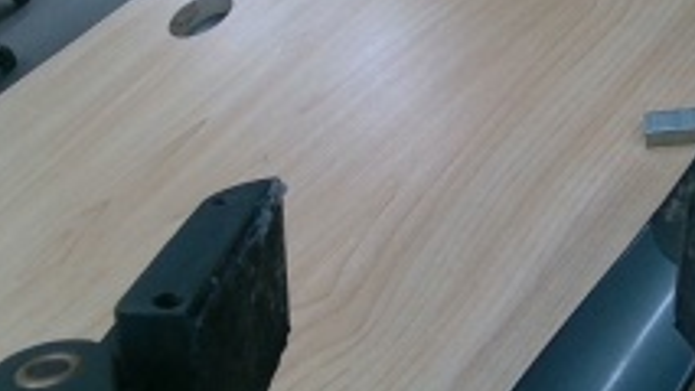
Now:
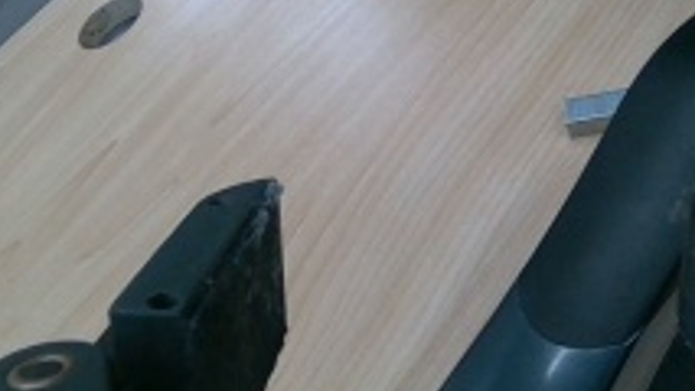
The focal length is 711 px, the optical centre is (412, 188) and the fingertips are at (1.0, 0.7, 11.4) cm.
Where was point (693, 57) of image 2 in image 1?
out of view
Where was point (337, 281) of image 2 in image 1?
[424, 256]
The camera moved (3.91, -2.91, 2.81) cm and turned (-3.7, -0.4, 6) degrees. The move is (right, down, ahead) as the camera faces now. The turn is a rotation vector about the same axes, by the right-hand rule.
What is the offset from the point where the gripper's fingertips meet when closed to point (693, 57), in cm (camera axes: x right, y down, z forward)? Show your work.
Same point in image 1: out of view, so can't triangulate
Depth ~ 15.7 cm
Right of the camera = (x - centre x) * depth / focal length = (693 - 412) * 15.7 / 711 = 6.2 cm
Down from the camera = (y - centre y) * depth / focal length = (57 - 188) * 15.7 / 711 = -2.9 cm
Offset = (right, down, depth) - fingertips = (6.2, -2.9, 15.7) - (1.0, 0.7, 11.4) = (5.2, -3.6, 4.3) cm
Between the fingers? no
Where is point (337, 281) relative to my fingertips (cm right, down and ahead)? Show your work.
Same point in image 1: (424, 256)
Lens distortion: small
Without the rotation = (424, 256) rotated by (3.7, 0.4, -6) degrees = (434, 208)
Parallax in x = 434 - 337 = 97 px
Pixels from centre = 434 - 412 = 22 px
Depth = (focal length * move right - pixels from centre * move ahead) / parallax = (711 * 3.91 - 22 * 2.81) / 97 = (2780.01 - 61.82) / 97 = 2718.19 / 97 = 28.0 cm
Right of the camera = (x - centre x) * depth / focal length = (337 - 412) * 28.0 / 711 = -3.0 cm
Down from the camera = (y - centre y) * depth / focal length = (281 - 188) * 28.0 / 711 = 3.7 cm
Offset = (right, down, depth) - fingertips = (-3.0, 3.7, 28.0) - (1.0, 0.7, 11.4) = (-4.0, 3.0, 16.6) cm
Between the fingers? no
